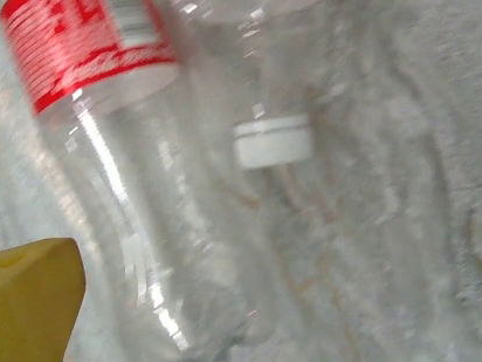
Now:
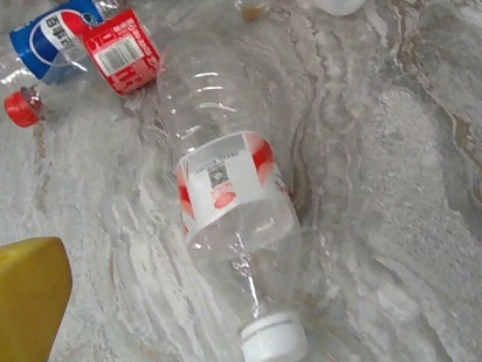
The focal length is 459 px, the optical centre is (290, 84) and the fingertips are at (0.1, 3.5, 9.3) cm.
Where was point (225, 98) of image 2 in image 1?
out of view
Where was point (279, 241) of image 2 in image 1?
[296, 25]
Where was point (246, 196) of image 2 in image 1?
out of view
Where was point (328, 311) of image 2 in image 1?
[328, 108]
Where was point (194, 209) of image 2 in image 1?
out of view
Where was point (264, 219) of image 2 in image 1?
out of view
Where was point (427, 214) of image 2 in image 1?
[470, 29]
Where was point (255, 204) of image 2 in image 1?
out of view
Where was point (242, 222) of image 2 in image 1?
out of view
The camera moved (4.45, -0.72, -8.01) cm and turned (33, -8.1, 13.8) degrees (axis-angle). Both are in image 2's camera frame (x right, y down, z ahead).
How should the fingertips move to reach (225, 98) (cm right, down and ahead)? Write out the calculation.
Match in image 1: out of view, so can't triangulate
Depth ≈ 30.2 cm
Right of the camera = (x - centre x) * depth / focal length = (225 - 290) * 30.2 / 459 = -4.3 cm
Down from the camera = (y - centre y) * depth / focal length = (98 - 84) * 30.2 / 459 = 0.9 cm
Offset = (right, down, depth) - fingertips = (-4.3, 0.9, 30.2) - (0.1, 3.5, 9.3) = (-4.4, -2.6, 20.9) cm
Between the fingers? no
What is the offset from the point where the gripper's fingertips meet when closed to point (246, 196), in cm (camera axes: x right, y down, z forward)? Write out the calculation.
Match in image 1: out of view, so can't triangulate
Depth ≈ 24.9 cm
Right of the camera = (x - centre x) * depth / focal length = (246 - 290) * 24.9 / 459 = -2.4 cm
Down from the camera = (y - centre y) * depth / focal length = (196 - 84) * 24.9 / 459 = 6.1 cm
Offset = (right, down, depth) - fingertips = (-2.4, 6.1, 24.9) - (0.1, 3.5, 9.3) = (-2.5, 2.6, 15.6) cm
Between the fingers? no
